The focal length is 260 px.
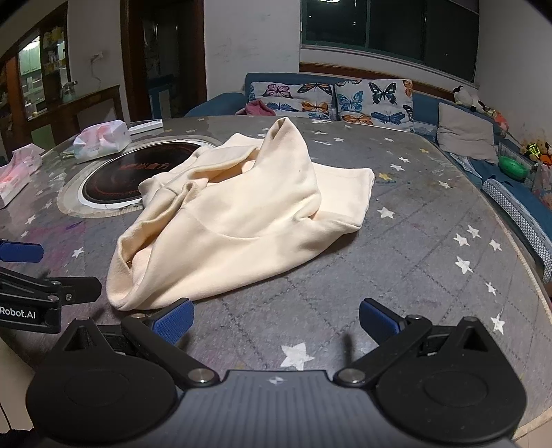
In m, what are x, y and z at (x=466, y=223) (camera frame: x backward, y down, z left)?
(-0.273, -0.020, -0.254)

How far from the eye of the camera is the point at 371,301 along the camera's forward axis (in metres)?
0.122

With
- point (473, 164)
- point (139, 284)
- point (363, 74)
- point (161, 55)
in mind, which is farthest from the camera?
point (161, 55)

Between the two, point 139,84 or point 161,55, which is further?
point 161,55

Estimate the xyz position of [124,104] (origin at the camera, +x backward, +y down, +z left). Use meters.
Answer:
(-1.978, -1.361, 1.548)

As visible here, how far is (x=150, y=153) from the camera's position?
450 mm

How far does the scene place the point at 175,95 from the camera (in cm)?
312.5

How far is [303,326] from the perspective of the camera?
0.172 m

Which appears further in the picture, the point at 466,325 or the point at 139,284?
the point at 139,284

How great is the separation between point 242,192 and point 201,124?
458 mm

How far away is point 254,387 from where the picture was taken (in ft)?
0.172

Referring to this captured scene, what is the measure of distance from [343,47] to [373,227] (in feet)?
8.892

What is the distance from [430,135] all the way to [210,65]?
1939 mm

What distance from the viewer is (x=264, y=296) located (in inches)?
7.57

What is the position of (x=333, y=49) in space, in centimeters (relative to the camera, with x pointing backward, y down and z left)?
(-189.6, -179.6, -53.0)

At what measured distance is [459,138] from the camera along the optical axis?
154.8 cm

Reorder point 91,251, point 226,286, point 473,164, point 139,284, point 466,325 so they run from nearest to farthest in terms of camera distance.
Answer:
point 466,325 → point 139,284 → point 226,286 → point 91,251 → point 473,164

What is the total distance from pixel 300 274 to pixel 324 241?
3.4 cm

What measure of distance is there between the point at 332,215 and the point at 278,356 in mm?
147

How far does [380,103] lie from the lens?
1.589 metres

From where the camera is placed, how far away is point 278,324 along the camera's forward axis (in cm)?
17.3

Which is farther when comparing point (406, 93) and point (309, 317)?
point (406, 93)

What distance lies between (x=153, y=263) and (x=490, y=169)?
2099 millimetres
